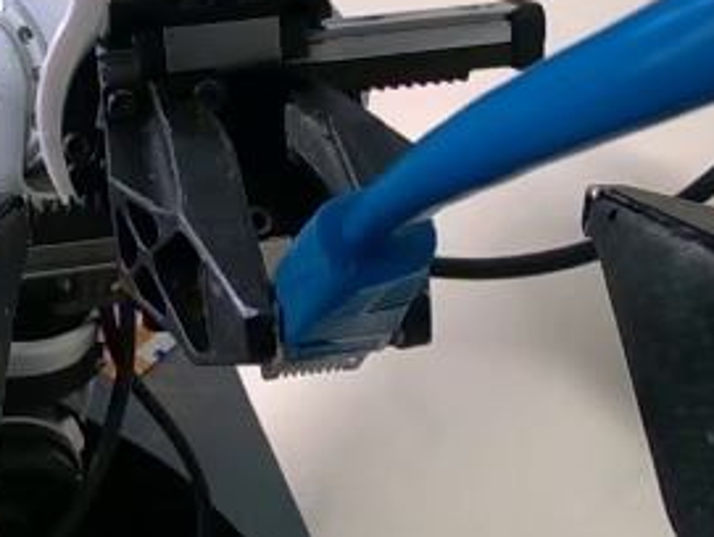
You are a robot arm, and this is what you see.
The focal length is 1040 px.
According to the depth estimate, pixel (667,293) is 0.091 metres from the camera.
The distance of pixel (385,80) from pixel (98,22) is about 0.052 metres.
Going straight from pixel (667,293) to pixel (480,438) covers 0.249 metres.
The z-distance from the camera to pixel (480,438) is 0.335 metres.
